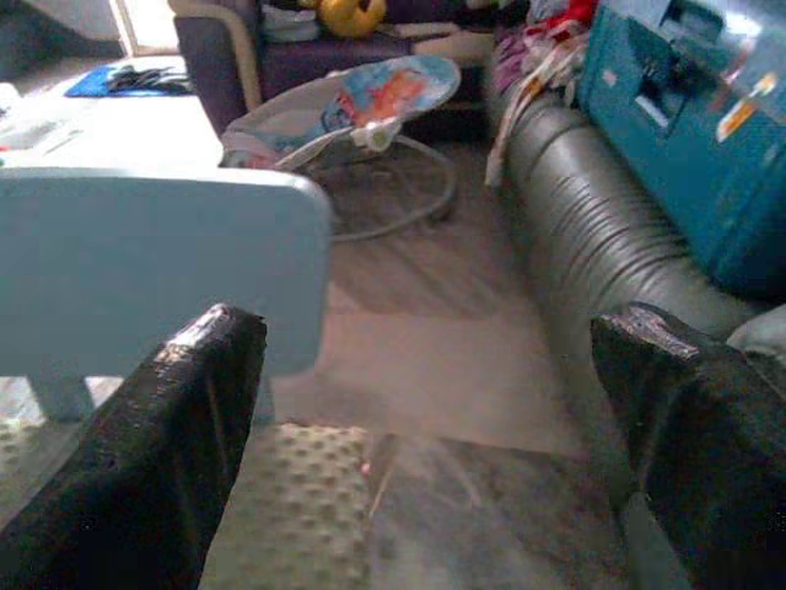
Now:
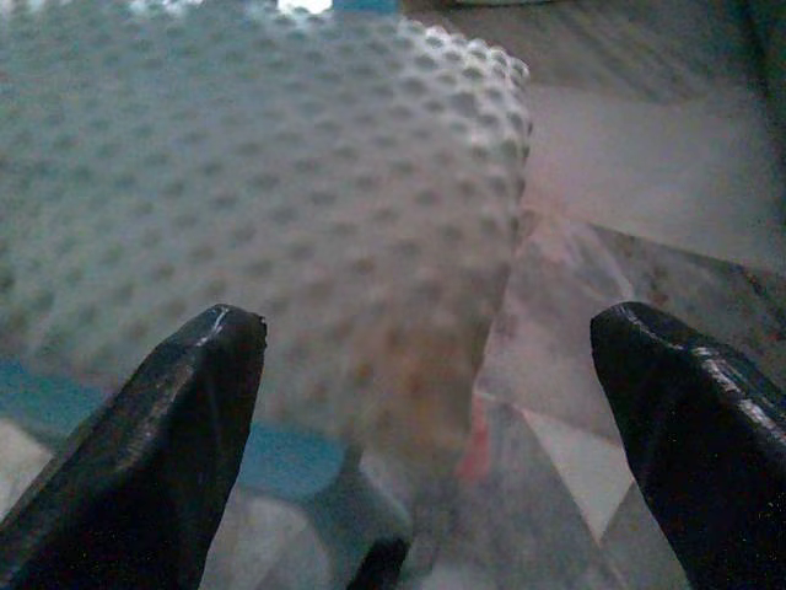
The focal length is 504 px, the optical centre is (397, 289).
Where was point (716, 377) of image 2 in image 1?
on the gripper
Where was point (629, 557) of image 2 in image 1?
out of view
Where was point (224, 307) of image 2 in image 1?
on the gripper
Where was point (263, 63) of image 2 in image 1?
hidden
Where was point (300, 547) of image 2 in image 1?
out of view
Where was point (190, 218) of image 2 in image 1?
out of view
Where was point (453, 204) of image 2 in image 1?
out of view
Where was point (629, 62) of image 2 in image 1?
[445, 290]
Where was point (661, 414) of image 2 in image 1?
on the gripper
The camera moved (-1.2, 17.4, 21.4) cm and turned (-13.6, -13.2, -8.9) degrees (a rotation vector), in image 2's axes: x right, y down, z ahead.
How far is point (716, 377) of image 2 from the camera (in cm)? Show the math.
Match in image 1: it moves with the camera, so can't triangulate
Depth by eye ≈ 6.7 cm
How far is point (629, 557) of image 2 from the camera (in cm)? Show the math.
Match in image 1: out of view, so can't triangulate
Depth by eye ≈ 48.8 cm
